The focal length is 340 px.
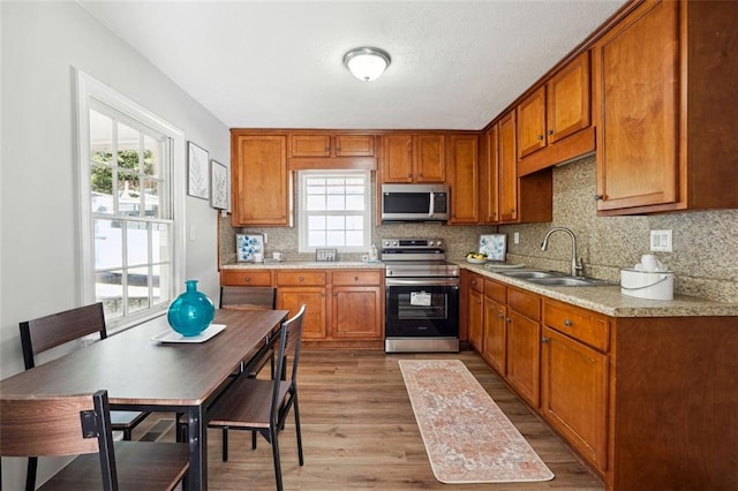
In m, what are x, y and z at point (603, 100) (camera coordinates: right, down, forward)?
(1.33, -0.82, 1.94)

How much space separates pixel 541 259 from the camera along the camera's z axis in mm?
3150

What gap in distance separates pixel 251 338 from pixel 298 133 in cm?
276

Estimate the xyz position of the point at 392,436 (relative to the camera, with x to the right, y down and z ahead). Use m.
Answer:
(0.14, 1.15, 2.07)

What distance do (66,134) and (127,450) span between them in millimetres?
1482

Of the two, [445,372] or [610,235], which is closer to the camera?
[610,235]

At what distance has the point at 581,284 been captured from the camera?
2.29 meters

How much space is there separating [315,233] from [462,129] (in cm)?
209

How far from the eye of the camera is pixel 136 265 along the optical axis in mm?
2270

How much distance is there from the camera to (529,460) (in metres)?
1.85

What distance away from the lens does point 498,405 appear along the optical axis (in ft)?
8.02

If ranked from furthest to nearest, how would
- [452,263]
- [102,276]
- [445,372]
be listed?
[452,263], [445,372], [102,276]

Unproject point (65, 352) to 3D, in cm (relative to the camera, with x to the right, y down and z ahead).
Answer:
(-150, 53, 170)

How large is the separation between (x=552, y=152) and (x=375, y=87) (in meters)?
1.43

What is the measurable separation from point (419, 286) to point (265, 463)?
2101mm

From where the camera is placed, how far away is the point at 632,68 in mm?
1732

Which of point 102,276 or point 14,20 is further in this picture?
point 102,276

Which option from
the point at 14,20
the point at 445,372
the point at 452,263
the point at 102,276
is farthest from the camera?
the point at 452,263

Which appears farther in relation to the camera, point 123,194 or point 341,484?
point 123,194

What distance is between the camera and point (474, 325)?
11.1ft

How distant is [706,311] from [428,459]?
4.85 ft

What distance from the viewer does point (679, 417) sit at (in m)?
1.51

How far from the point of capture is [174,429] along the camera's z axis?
85.9 inches
